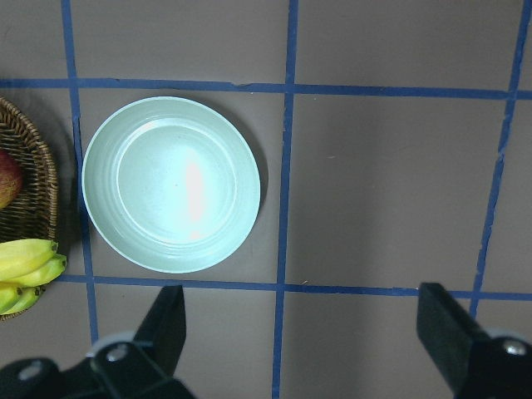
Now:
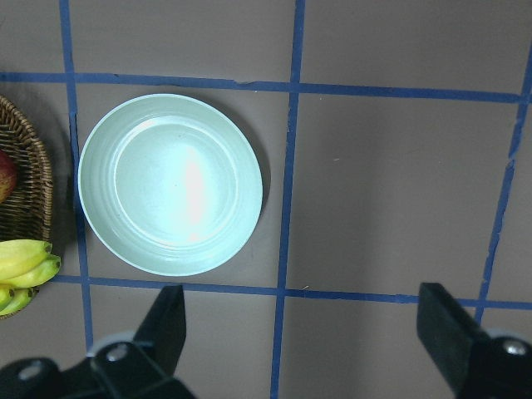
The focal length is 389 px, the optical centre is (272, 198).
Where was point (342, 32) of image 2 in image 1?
[335, 35]
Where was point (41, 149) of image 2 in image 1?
[46, 151]
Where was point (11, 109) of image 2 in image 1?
[16, 114]
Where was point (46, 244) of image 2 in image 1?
[52, 243]
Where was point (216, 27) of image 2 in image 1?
[213, 31]
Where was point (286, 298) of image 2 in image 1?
[285, 292]
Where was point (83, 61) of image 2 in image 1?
[85, 67]
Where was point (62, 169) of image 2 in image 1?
[66, 171]
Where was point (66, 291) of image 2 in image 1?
[72, 290]
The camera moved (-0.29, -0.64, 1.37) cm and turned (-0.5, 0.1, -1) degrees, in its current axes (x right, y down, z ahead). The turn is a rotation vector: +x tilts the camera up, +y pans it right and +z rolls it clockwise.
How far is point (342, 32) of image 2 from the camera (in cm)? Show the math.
Same point in image 1: (335, 35)
Lens distortion: small
With the camera's turn undone = (335, 35) rotated by (0.5, -0.1, 1) degrees = (337, 32)
Parallax in x = 337 - 342 = -5 px, too small to triangulate
Depth by eye: about 39.0 cm
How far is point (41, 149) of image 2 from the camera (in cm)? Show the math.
Same point in image 1: (46, 151)
Lens distortion: small
With the camera's turn undone = (46, 151) rotated by (0.5, -0.1, 1) degrees = (46, 144)
Parallax in x = 46 - 41 = 5 px, too small to triangulate
Depth by eye: about 39.0 cm
